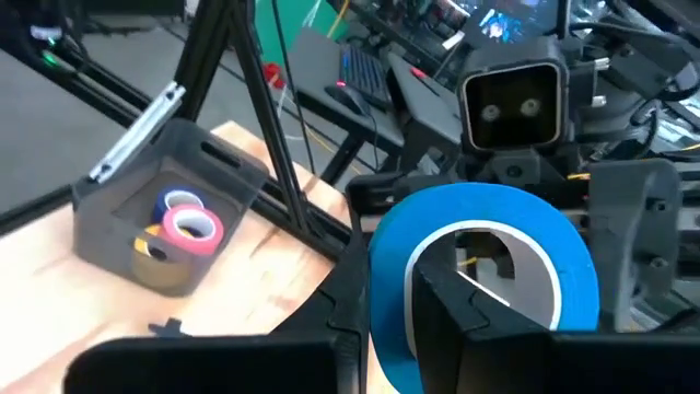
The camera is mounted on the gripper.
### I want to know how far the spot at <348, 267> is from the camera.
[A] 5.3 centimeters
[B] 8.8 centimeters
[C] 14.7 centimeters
B

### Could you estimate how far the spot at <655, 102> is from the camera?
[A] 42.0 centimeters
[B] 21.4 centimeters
B

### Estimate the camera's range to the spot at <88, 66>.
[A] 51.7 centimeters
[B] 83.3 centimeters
A

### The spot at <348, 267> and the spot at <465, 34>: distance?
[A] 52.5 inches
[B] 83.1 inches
A

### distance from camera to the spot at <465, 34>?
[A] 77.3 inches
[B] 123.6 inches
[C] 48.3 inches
C

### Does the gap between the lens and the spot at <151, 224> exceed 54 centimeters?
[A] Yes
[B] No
B

